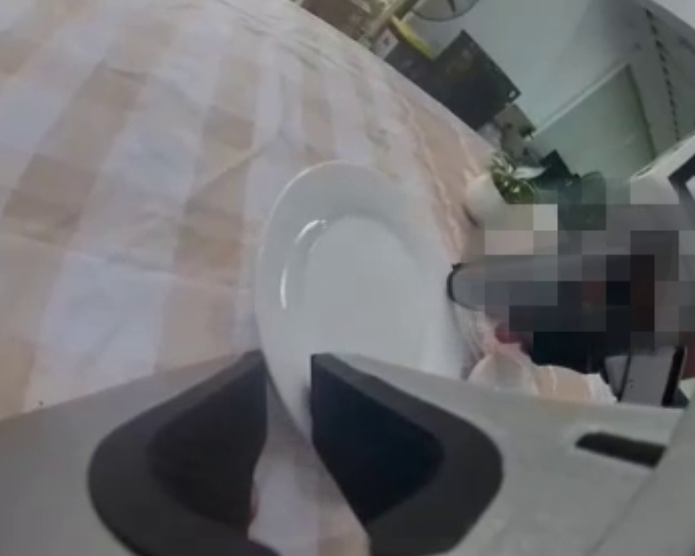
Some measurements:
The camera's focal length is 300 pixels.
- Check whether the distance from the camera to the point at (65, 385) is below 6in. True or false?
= True
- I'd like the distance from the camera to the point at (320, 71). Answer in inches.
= 9.9
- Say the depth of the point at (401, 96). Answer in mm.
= 369
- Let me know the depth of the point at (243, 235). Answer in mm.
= 138
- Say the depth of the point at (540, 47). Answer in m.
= 2.410
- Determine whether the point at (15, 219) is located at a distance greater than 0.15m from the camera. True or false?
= False
